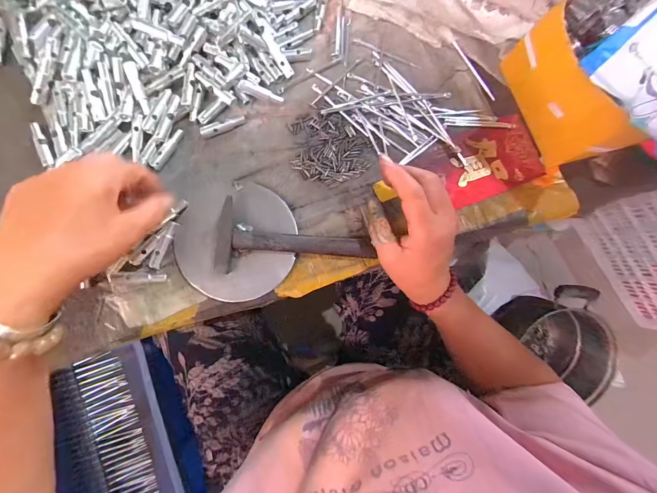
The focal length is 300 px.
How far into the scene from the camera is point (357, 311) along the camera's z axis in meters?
0.477

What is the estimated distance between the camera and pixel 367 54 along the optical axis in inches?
14.64

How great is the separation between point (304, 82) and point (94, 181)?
0.245 meters

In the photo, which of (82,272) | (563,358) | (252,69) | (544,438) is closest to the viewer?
(82,272)

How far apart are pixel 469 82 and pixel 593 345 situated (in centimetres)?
84.9

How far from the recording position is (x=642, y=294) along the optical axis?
107.6 cm

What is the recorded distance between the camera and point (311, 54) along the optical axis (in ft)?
1.186

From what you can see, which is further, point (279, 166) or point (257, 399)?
point (257, 399)

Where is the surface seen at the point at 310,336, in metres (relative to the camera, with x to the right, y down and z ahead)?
(-0.052, 0.264, 0.880)

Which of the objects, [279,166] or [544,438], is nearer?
[544,438]

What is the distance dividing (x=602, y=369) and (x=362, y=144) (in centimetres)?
98.6

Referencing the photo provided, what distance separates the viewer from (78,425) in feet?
1.850

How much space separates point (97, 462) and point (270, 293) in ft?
1.882

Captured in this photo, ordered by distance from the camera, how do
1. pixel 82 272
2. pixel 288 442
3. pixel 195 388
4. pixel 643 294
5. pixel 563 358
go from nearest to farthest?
pixel 82 272 → pixel 288 442 → pixel 195 388 → pixel 563 358 → pixel 643 294

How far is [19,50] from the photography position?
0.319 m

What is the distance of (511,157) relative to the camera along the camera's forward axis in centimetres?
37.3

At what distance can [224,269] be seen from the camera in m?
0.306

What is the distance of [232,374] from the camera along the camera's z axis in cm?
42.9

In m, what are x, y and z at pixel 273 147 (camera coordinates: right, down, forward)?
(-0.064, -0.114, 0.348)

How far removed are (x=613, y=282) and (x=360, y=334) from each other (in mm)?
1200

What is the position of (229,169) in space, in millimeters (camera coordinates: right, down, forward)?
(-112, -87, 340)

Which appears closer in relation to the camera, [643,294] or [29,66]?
[29,66]

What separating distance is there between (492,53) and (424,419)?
45.0 centimetres
